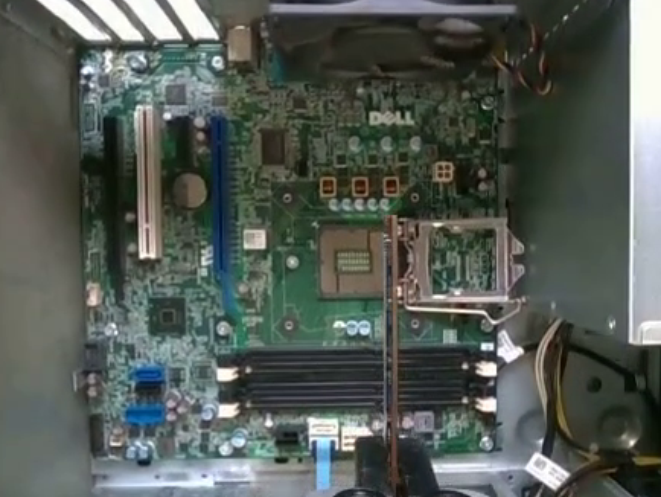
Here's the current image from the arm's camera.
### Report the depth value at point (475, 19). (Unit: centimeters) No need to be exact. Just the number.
22

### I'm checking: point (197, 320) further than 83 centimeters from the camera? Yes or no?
No

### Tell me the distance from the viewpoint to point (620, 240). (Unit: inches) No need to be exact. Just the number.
9

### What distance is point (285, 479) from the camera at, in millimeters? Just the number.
371

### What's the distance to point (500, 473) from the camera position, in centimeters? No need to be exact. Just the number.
36

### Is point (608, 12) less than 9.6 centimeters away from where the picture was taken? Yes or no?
No

